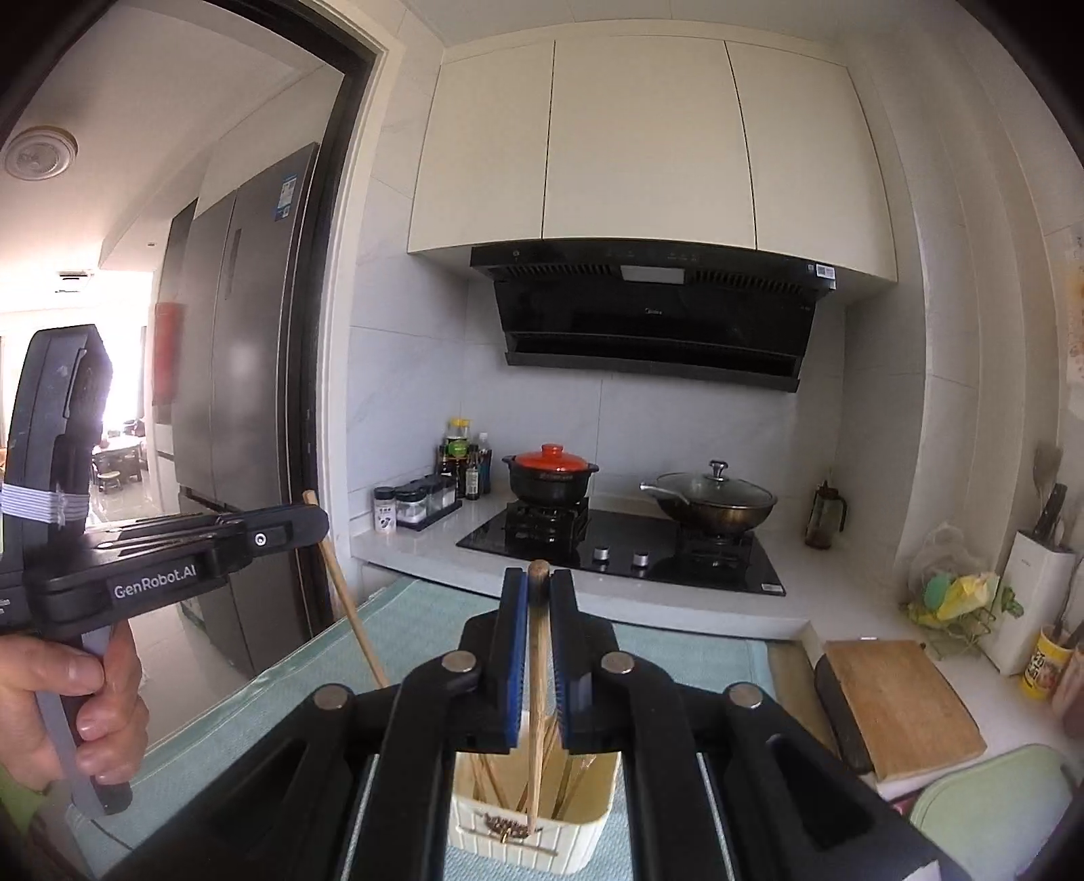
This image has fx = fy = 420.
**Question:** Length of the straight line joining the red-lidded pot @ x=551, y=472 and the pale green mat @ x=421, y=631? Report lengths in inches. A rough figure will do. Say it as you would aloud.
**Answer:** Nineteen inches

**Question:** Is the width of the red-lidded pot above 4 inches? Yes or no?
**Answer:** Yes

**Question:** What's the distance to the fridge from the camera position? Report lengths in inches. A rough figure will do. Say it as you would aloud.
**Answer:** Thirty-seven inches

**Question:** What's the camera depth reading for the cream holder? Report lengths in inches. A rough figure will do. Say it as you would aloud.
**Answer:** Ten inches

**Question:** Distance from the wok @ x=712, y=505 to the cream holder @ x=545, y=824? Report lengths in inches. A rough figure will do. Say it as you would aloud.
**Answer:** Twenty-nine inches

